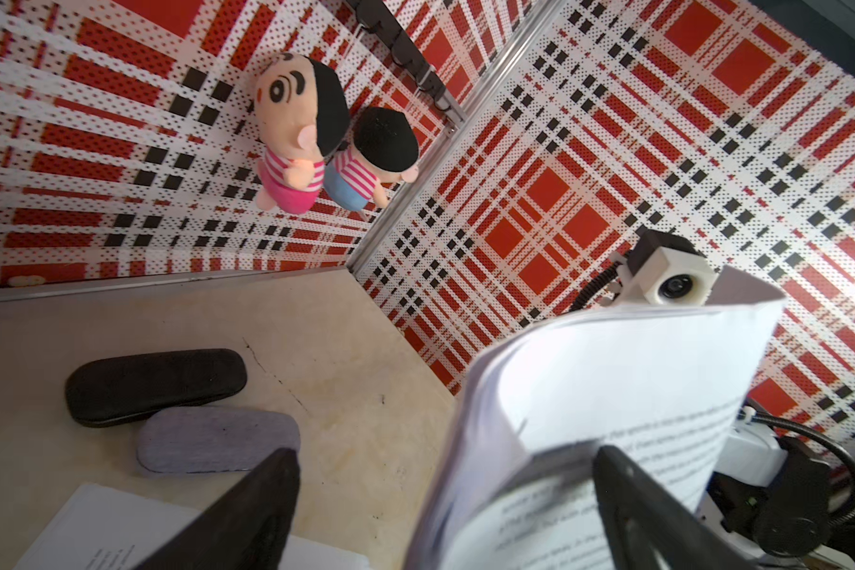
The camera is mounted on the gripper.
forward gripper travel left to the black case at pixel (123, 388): 17.8 cm.
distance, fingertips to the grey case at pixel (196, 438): 36.2 cm.
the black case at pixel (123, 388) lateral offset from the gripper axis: 32.1 cm to the left.
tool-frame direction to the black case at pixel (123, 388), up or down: Down.
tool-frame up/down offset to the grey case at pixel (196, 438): 19.6 cm down.
